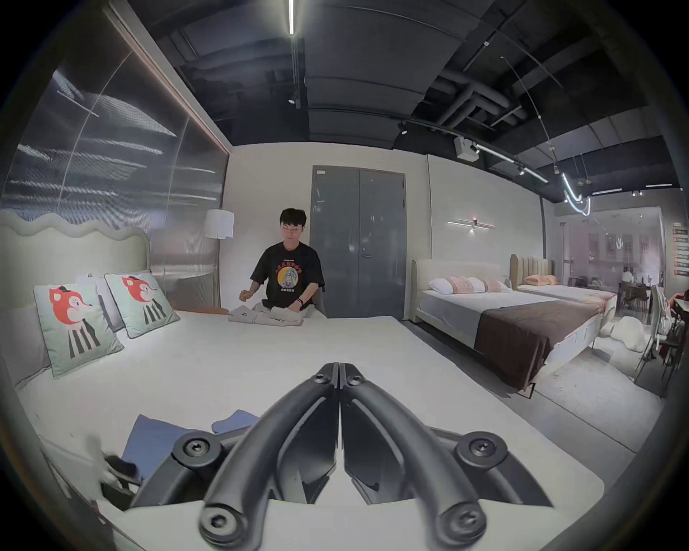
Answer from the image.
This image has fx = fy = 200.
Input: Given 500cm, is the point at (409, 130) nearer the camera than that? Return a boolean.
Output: true
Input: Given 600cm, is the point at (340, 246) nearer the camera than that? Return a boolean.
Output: true
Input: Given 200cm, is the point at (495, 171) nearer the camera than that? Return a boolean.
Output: false
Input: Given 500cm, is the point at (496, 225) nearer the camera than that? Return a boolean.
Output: true
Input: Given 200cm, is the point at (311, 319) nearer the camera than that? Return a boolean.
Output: true
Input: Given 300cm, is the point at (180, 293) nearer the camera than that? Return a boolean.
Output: true
